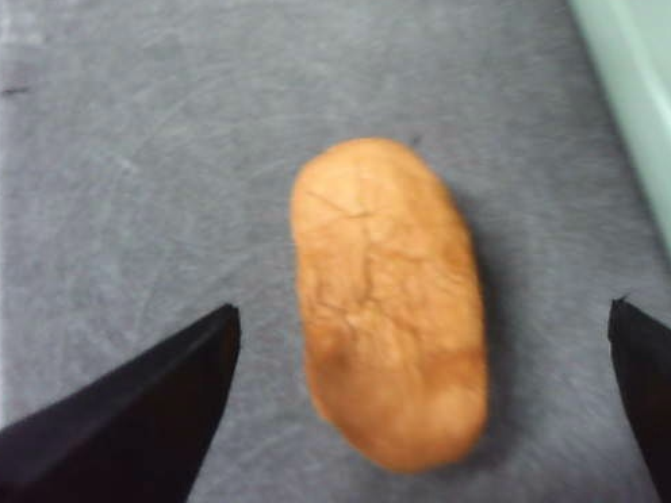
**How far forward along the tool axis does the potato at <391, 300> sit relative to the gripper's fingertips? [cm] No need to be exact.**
3 cm

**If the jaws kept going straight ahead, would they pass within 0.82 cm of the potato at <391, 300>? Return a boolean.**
false

